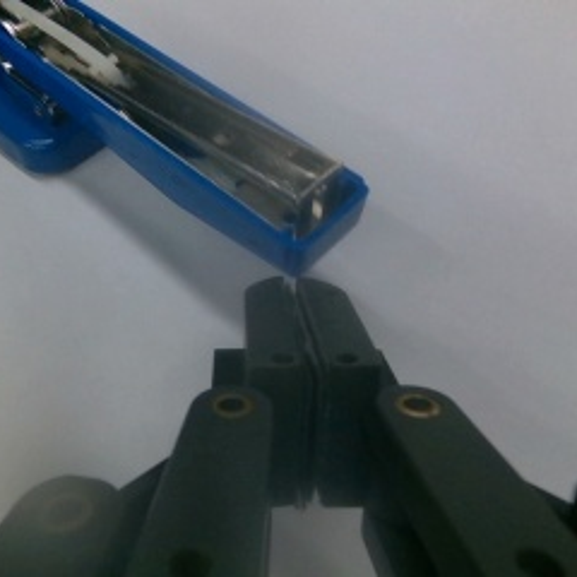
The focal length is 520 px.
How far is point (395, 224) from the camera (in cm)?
14.8
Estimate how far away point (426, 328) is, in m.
0.131
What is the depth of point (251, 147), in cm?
11.3
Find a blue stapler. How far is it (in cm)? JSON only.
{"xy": [37, 70], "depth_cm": 13.6}
